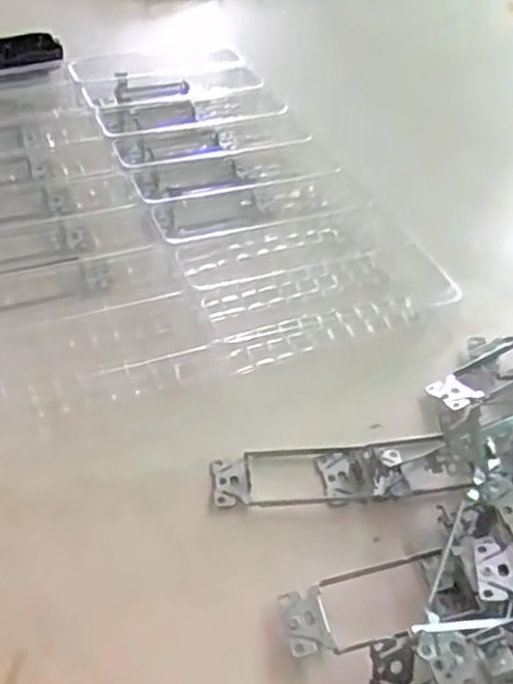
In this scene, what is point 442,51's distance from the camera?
99.9 cm

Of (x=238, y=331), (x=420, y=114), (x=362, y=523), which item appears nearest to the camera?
(x=362, y=523)

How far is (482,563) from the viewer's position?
0.315 metres

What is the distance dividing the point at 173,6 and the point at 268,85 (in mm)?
153

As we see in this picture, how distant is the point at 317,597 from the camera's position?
319 millimetres

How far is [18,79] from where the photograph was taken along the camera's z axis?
66.3cm

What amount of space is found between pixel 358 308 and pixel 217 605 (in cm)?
23.8

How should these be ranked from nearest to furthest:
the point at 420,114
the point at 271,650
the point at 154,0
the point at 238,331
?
the point at 271,650 < the point at 238,331 < the point at 154,0 < the point at 420,114

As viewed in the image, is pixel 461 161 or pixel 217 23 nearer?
pixel 217 23

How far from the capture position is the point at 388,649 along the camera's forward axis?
11.26 inches

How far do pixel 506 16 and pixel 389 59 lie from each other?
0.516 ft

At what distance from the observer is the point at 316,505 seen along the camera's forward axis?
363mm

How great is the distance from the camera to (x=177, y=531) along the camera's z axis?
13.71 inches

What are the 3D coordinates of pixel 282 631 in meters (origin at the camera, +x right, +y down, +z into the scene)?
(0.012, 0.136, 0.315)

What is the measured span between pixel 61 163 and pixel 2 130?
0.064 metres

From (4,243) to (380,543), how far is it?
1.108 ft

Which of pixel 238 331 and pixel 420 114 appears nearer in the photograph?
pixel 238 331

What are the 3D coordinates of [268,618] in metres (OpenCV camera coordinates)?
(0.006, 0.131, 0.320)

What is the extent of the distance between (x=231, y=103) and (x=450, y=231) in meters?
0.484

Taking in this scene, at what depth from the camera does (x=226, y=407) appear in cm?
40.9

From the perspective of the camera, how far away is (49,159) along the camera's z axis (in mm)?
586

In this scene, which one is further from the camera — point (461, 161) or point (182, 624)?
point (461, 161)

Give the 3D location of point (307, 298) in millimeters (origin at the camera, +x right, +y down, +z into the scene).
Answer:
(35, -29, 487)
